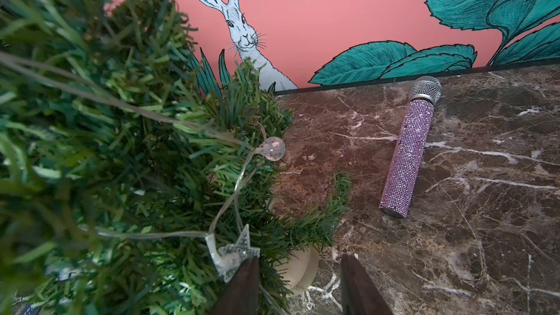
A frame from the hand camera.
Q1. How long would the glittery pink microphone at (407, 151) be if I held it up to a ruler?
a. 23cm
b. 37cm
A1. a. 23cm

Q2. Given the star light at (239, 250) and the glittery pink microphone at (407, 151), return the one farther from the camera.
a. the star light
b. the glittery pink microphone
A2. b. the glittery pink microphone

